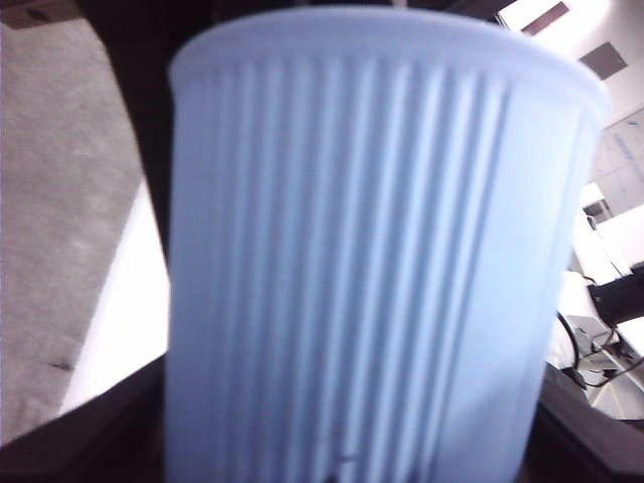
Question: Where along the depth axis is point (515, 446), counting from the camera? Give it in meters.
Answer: 0.079

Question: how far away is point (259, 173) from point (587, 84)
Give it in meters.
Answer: 0.048

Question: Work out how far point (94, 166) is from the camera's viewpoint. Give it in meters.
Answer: 0.298

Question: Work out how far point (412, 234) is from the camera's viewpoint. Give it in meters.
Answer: 0.061

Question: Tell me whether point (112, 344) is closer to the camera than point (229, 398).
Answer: No.

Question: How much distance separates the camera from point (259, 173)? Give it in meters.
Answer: 0.062

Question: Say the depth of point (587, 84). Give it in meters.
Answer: 0.065

